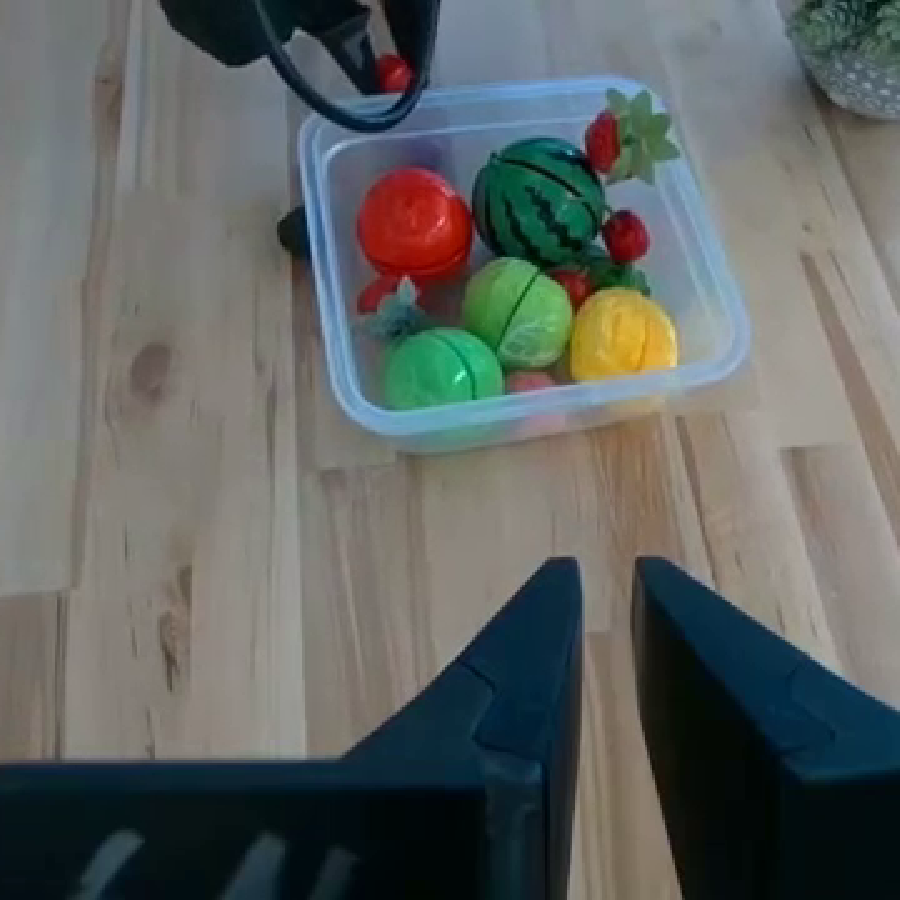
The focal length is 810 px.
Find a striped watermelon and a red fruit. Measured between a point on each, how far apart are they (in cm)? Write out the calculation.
Striped watermelon: at (538, 203), depth ≈ 37.9 cm
Red fruit: at (621, 228), depth ≈ 40.1 cm
Gap in the image plane ≈ 4.2 cm
Depth gap = 40.1 − 37.9 = 2.2 cm
Straight-line distance = √(gap in the image plane² + depth gap²) = √(4.2² + 2.2²) = 4.7 cm
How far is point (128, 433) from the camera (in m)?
0.381
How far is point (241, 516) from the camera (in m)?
0.367
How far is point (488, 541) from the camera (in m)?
0.372
